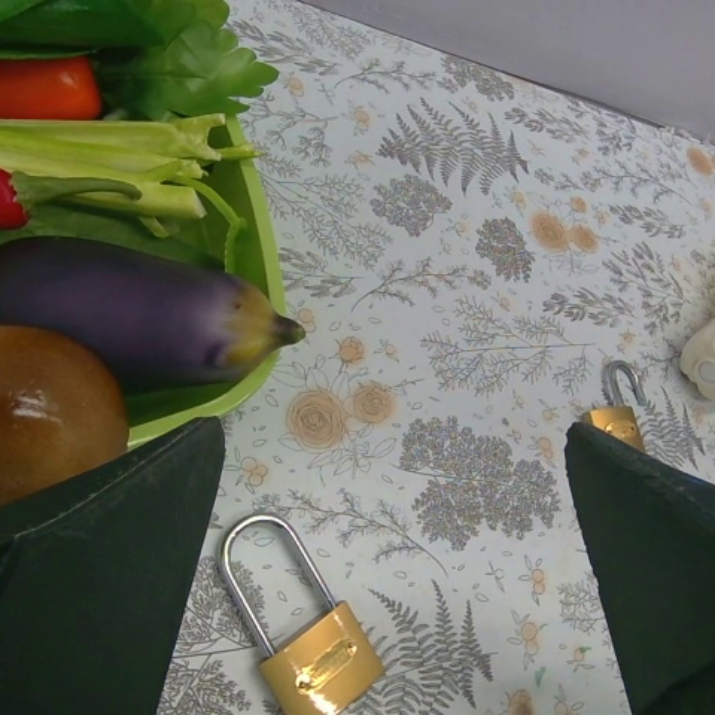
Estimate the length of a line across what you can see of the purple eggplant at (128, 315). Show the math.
Real size ~ 5.4 cm
Opposite edges: (114, 372), (144, 254)
Size in pixels = sqrt((144 - 114)**2 + (372 - 254)**2) = 122 px
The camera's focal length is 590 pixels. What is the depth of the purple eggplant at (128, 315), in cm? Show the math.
Depth = focal length * real size / size in pixels = 590 * 5.4 / 122 = 26.1 cm
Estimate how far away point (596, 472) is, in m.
0.127
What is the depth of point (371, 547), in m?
0.359
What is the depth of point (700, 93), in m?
0.654
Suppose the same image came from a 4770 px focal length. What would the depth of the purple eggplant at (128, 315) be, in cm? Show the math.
Depth = focal length * real size / size in pixels = 4770 * 5.4 / 122 = 211.1 cm
